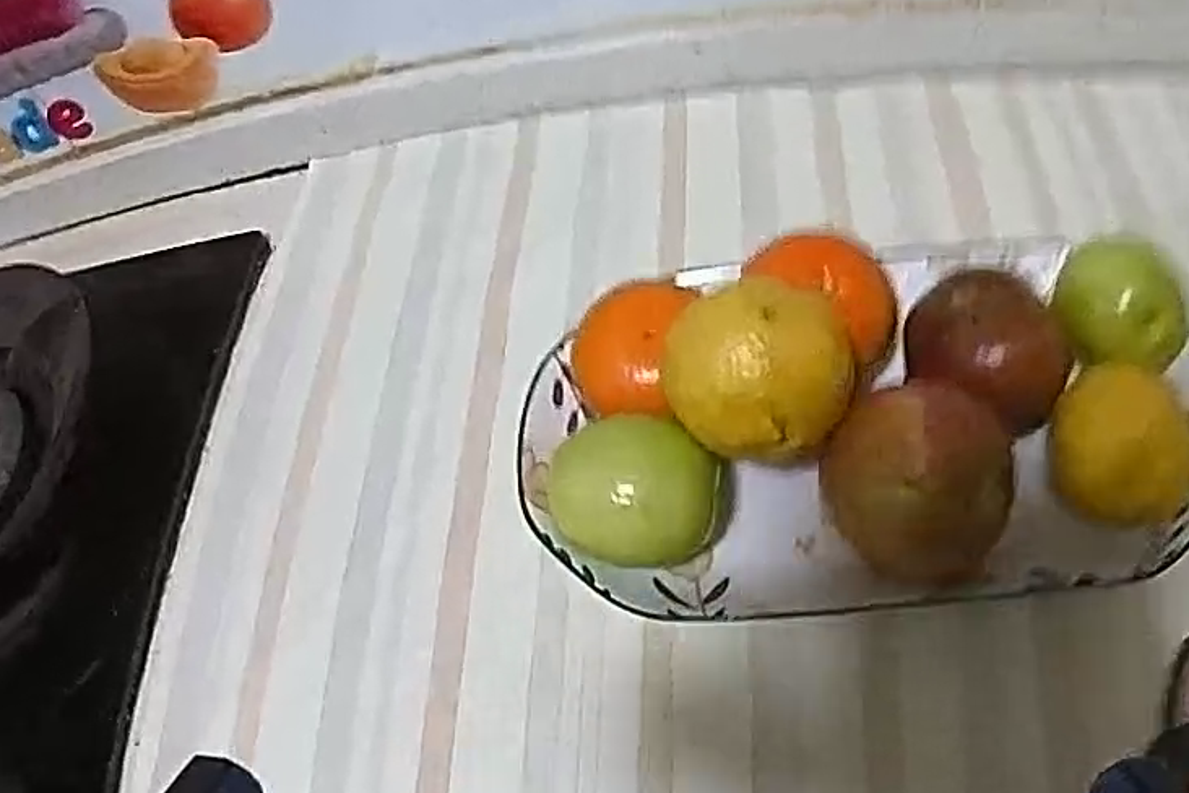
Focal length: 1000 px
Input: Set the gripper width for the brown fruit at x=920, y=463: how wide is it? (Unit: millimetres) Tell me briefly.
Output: 65 mm wide.
